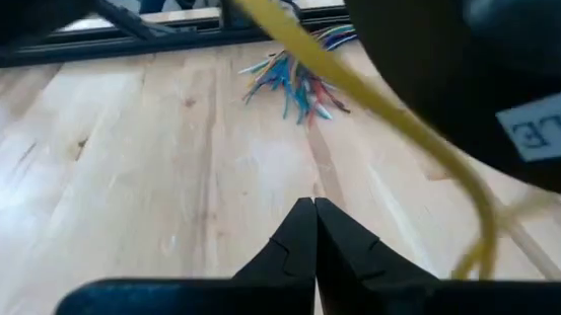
distance camera the point at <45, 169>
(in centimeters)
30.5
Looking at this photo, what's the depth of the point at <310, 112> (centimeters)?
35.2
Please estimate how far the point at <45, 169> lies from the point at <75, 81>. (in centimeters)
17.8
Which is farther away in this picture, the point at <249, 42> or the point at <126, 84>?
point at <249, 42>
Tell me how far into the scene the point at <75, 81> sits, measured from the camera. (in centimeters)
43.3
